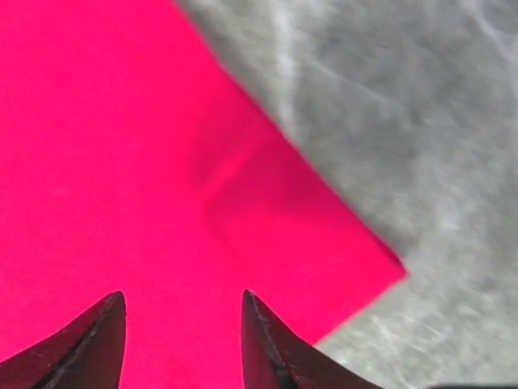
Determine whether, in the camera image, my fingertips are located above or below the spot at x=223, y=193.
Below.

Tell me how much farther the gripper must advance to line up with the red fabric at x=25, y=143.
Roughly 7.0 centimetres.

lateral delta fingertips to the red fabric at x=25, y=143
Left by 6.3 centimetres.

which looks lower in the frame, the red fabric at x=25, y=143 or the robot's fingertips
The robot's fingertips.

